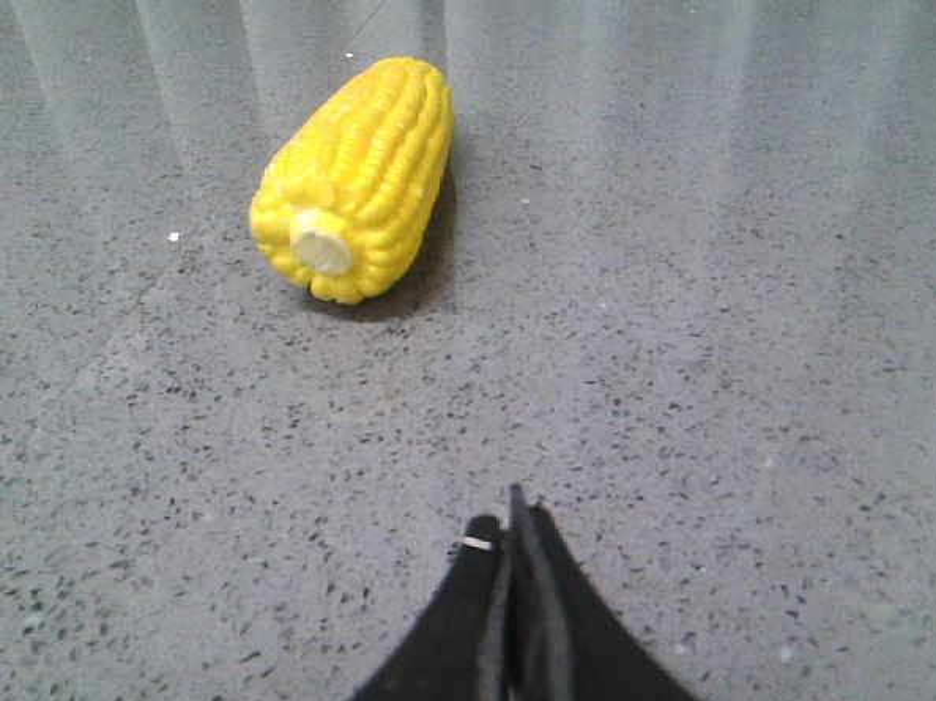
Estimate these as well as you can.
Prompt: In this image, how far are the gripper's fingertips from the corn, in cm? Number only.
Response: 13.8

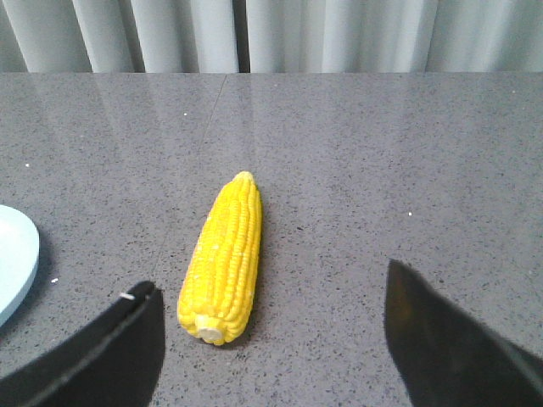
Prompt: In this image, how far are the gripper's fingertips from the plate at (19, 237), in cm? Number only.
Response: 33.6

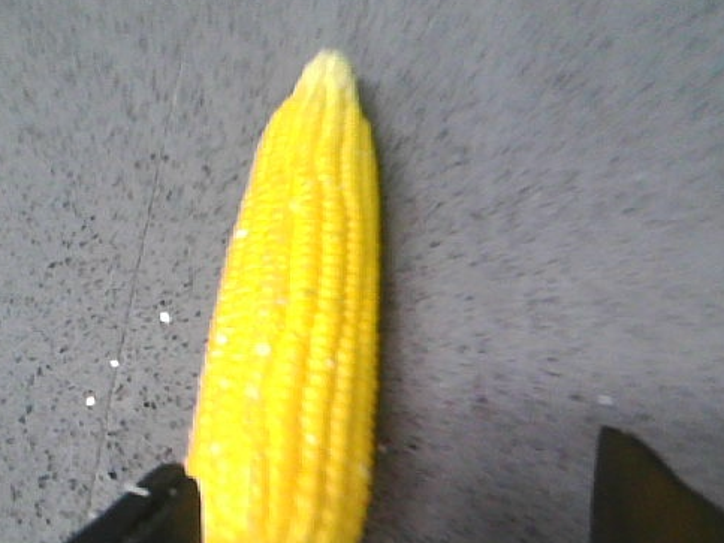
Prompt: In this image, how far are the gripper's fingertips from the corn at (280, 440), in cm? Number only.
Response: 8.1

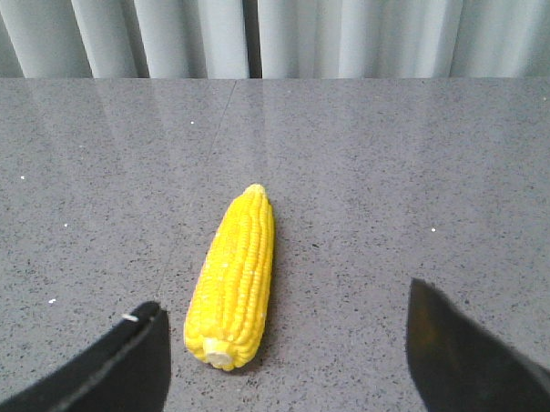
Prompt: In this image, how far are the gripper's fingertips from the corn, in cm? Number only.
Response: 16.7

